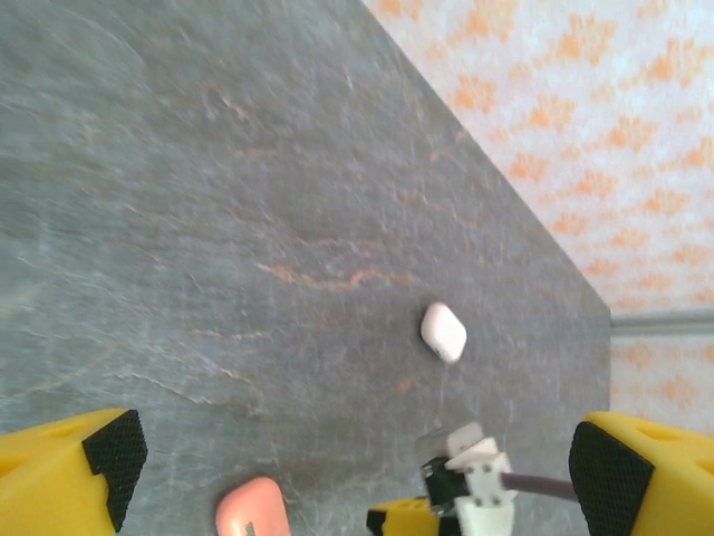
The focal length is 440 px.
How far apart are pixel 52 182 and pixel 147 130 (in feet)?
0.220

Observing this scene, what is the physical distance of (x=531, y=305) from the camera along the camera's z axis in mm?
625

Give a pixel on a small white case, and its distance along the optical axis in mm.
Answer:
(443, 331), 434 mm

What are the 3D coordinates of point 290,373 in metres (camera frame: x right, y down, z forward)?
(-0.046, 0.078, 0.329)

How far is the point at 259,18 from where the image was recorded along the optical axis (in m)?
0.356

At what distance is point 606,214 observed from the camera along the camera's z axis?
25.25 inches

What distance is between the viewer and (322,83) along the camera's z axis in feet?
1.302

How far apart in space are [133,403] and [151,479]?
45 millimetres

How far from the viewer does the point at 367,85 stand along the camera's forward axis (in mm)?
440

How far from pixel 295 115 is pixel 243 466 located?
0.894ft

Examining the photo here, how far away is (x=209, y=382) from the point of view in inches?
11.19

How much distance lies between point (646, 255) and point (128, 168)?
0.747m

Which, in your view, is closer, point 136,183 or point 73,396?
point 73,396

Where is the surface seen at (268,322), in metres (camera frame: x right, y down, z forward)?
(-0.061, 0.039, 0.322)

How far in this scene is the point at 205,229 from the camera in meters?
0.298

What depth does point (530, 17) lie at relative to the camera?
0.427 metres

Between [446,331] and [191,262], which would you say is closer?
[191,262]

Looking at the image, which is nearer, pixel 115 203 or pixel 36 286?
pixel 36 286
